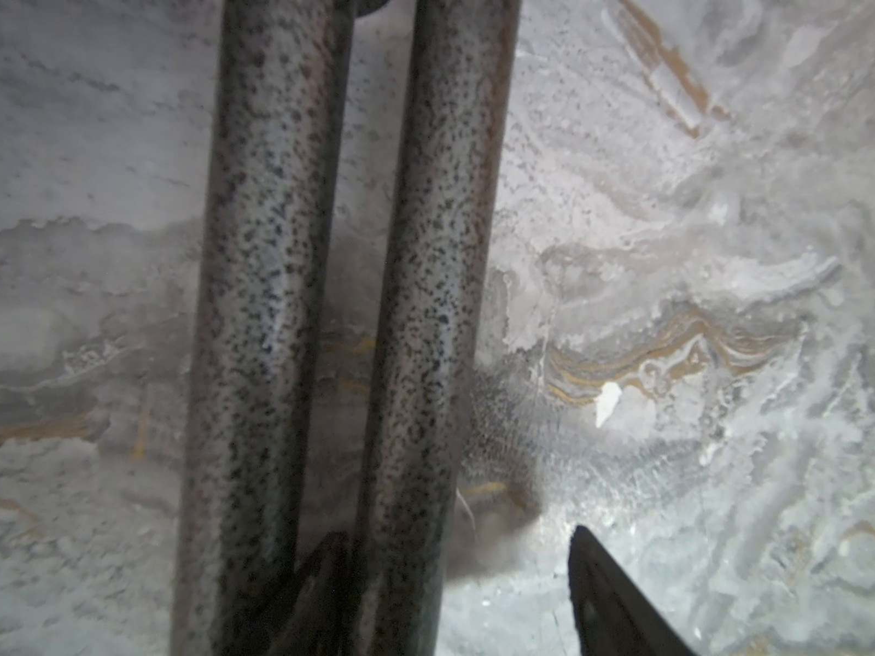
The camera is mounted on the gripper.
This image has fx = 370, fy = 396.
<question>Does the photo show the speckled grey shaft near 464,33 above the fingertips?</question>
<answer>Yes.</answer>
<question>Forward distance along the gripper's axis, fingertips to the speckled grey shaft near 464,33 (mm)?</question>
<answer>The speckled grey shaft near 464,33 is 23 millimeters ahead.</answer>
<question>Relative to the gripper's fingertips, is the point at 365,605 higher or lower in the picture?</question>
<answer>In the picture, the point at 365,605 appears lower than the gripper's fingertips.</answer>
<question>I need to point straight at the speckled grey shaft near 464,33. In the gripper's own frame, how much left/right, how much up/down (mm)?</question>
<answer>Move 1 millimeter right and 104 millimeters up.</answer>
